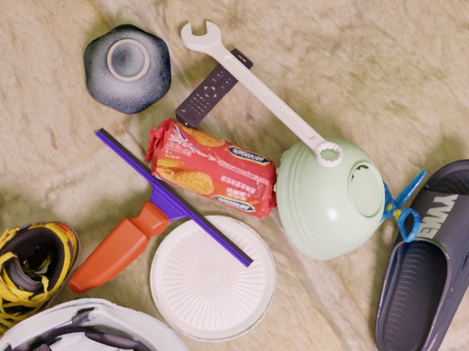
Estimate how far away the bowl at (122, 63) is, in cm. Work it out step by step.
Edge pixels: (127, 24), (127, 114)
Physical size parallel to the image plane ≈ 10.9 cm
Size in pixels = 114 − 24 = 90 px
Focal length ≈ 850 px
Distance = focal length × physical size / size in pixels = 850 × 10.9 / 90 = 102.9 cm
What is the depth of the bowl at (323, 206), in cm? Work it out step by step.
Edge pixels: (329, 140), (329, 259)
Physical size parallel to the image plane ≈ 14.1 cm
Size in pixels = 259 − 140 = 119 px
Distance = focal length × physical size / size in pixels = 850 × 14.1 / 119 = 100.7 cm
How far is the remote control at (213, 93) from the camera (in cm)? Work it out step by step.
Edge pixels: (244, 55), (181, 123)
Physical size parallel to the image plane ≈ 11.1 cm
Size in pixels = √((244 − 181)² + (123 − 55)²) = 93 px
Distance = focal length × physical size / size in pixels = 850 × 11.1 / 93 = 101.5 cm
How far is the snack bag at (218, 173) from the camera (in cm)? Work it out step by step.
Edge pixels: (148, 141), (275, 194)
Physical size parallel to the image plane ≈ 16.5 cm
Size in pixels = √((275 − 148)² + (194 − 141)²) = 138 px
Distance = focal length × physical size / size in pixels = 850 × 16.5 / 138 = 101.6 cm
